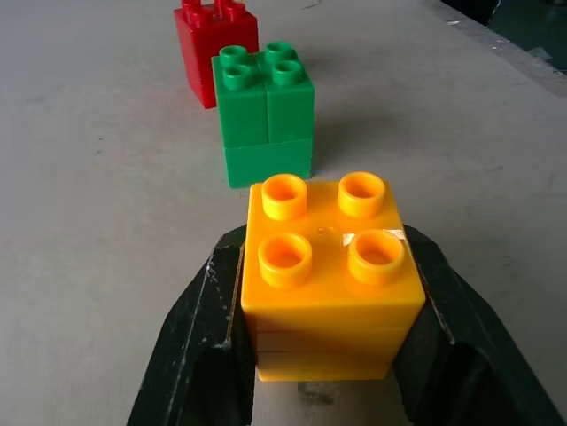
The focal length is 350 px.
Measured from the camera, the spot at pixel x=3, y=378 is 8.2 centimetres away.
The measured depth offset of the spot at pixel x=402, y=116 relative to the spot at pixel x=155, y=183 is 3.3 centimetres.
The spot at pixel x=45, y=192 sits 12.8 centimetres from the camera.
